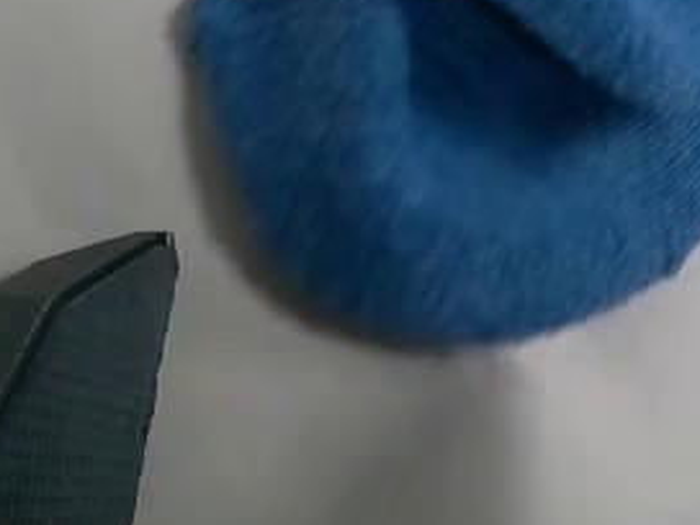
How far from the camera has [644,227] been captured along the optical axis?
0.12 m

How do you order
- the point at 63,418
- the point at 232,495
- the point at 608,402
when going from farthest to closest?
1. the point at 608,402
2. the point at 232,495
3. the point at 63,418

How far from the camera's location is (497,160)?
0.11 meters

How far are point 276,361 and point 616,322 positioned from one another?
0.05m

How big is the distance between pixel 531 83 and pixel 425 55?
14 mm

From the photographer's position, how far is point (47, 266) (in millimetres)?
92

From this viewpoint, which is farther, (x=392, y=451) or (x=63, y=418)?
(x=392, y=451)

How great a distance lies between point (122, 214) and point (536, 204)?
44 mm

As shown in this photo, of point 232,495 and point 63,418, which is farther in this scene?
point 232,495

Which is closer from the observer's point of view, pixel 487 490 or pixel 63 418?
pixel 63 418

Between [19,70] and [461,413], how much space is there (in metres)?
0.06

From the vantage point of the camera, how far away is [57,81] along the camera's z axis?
10.3cm

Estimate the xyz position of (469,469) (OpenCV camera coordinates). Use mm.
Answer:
(13, 22, 111)

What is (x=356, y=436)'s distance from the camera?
10.6 centimetres

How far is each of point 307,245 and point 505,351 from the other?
0.03 meters

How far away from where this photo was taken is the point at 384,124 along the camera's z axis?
10.3cm

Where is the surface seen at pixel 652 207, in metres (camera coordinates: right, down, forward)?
(0.036, -0.007, 0.119)

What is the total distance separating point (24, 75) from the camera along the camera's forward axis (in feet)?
0.33

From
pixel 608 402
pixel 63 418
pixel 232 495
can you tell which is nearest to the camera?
pixel 63 418

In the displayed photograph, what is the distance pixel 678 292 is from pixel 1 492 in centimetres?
9.4

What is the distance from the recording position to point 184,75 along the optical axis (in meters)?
0.11

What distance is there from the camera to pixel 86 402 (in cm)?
7.8

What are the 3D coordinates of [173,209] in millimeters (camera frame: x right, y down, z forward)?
(-17, -5, 103)
